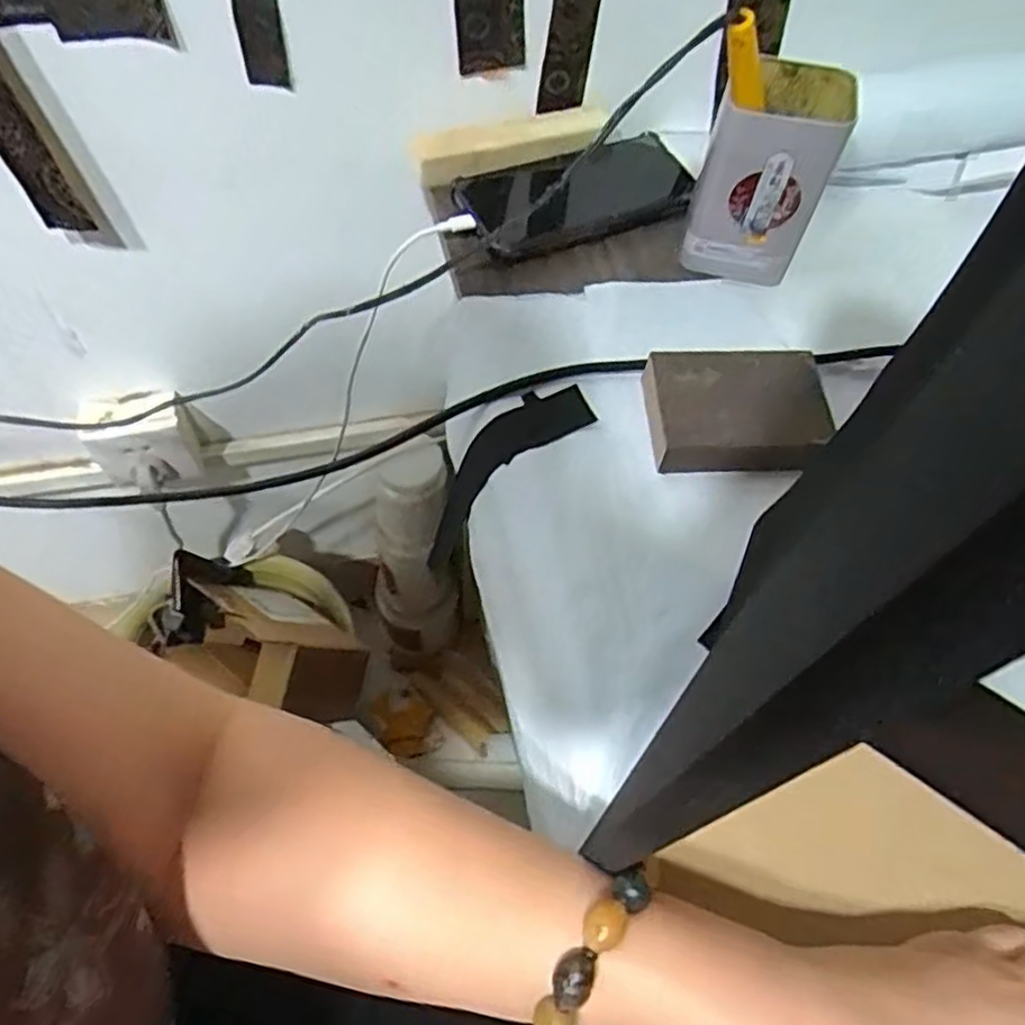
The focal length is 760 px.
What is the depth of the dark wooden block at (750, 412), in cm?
43.8
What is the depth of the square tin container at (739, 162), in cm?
47.7
